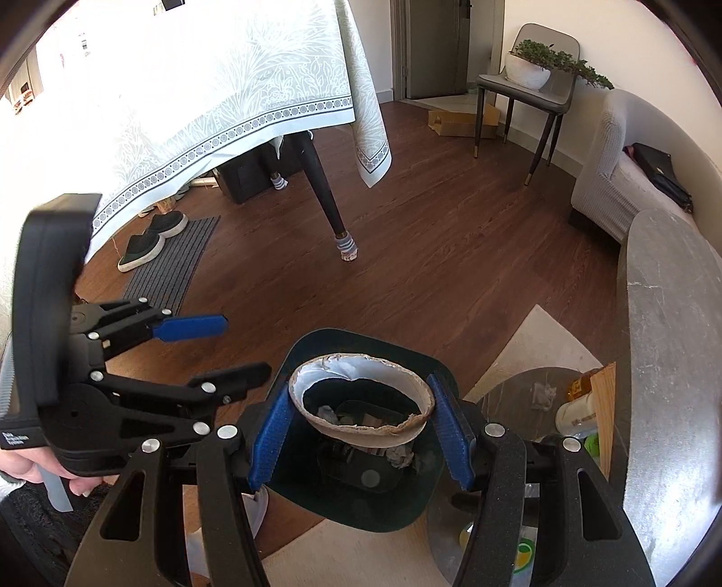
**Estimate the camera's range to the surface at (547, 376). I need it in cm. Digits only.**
43.7

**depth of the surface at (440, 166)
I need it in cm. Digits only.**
110.3

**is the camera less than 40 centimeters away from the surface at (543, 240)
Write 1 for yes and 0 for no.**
0

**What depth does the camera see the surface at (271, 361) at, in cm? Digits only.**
64.8

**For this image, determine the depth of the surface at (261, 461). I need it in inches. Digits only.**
2.8

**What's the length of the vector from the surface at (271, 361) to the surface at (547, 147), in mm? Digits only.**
1713

